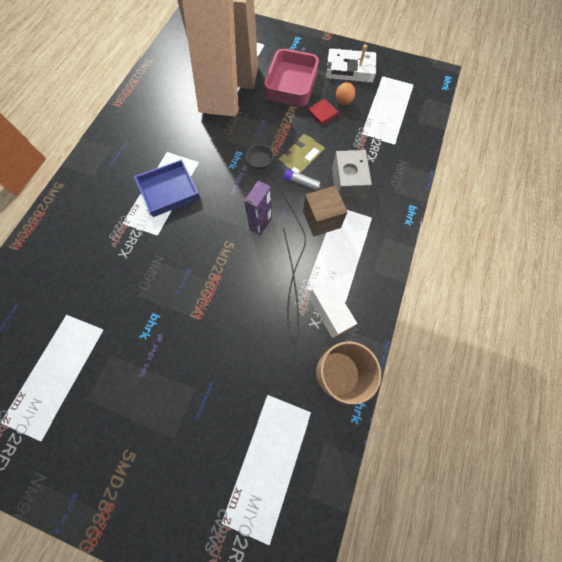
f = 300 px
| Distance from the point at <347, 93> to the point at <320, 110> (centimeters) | 6 centimeters |
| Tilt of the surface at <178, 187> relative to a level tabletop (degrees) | 0° |
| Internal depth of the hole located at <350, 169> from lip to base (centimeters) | 1 centimeter |
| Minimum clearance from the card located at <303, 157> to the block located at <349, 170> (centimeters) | 4 centimeters |
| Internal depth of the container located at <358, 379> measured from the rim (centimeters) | 9 centimeters |
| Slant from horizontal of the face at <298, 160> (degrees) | 0° |
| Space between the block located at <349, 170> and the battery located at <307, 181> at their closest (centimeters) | 3 centimeters |
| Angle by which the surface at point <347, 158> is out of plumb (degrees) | 89° |
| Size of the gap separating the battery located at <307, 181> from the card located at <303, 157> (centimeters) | 1 centimeter |
